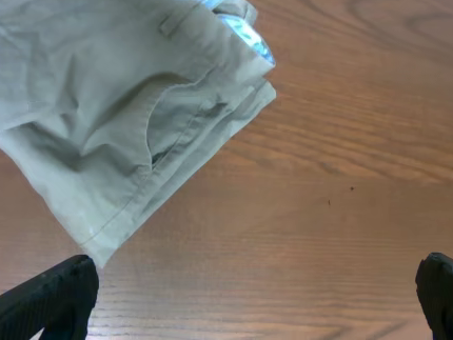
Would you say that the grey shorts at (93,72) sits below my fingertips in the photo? No
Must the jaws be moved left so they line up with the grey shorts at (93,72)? Yes
